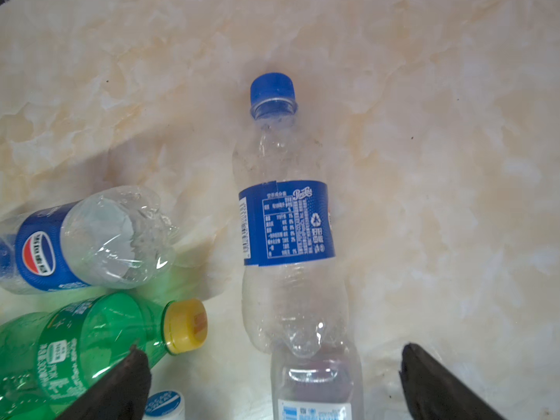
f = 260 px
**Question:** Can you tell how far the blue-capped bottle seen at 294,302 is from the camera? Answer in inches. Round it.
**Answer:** 6

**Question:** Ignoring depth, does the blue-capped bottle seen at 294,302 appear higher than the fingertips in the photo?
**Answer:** yes

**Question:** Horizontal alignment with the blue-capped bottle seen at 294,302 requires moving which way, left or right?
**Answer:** right

